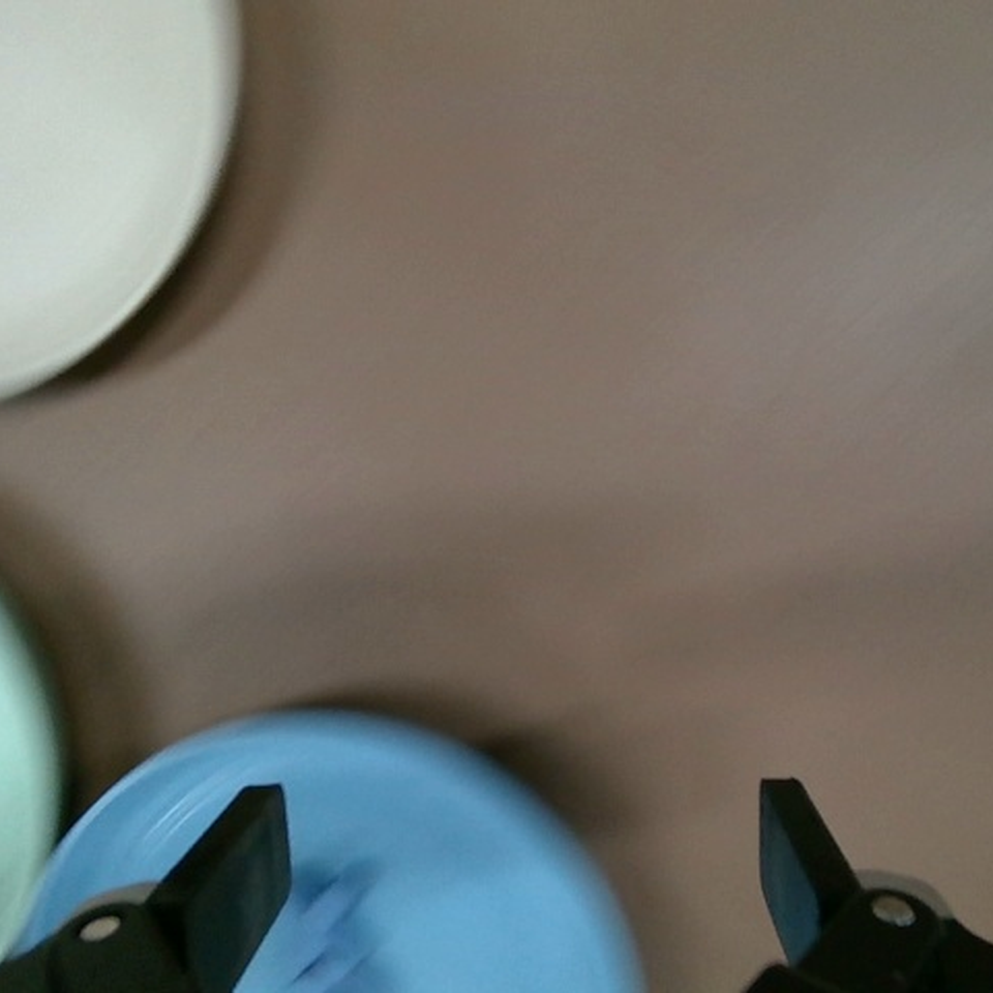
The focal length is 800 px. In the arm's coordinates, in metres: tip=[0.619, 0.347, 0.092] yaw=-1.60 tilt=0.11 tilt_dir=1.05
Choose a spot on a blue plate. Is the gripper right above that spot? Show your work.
Blue plate: at (431, 888)
Going straight down, the gripper lands at: (574, 659)
Error right in the image ≈ -0.047 m
Error up in the image ≈ -0.075 m
Image right, in the arm's axes = (cos(yaw), sin(yaw)) = (cos(-1.60), sin(-1.60)) = (-0.029, -1.000)
Image up, in the arm's axes = (-sin(yaw), cos(yaw)) = (1.000, -0.029)
Move = error right × image right + error up × image up = -0.047 × (-0.029, -1.000) + (-0.075) × (1.000, -0.029) = (-0.074, 0.049) m
Goal = tip + move = (0.619, 0.347) + (-0.074, 0.049) = (0.545, 0.396) m
Length of the move = √((-0.074)² + 0.049²) = 0.089 m
Lined up (within 0.02 m)? 0.089 ≥ 0.02, so no
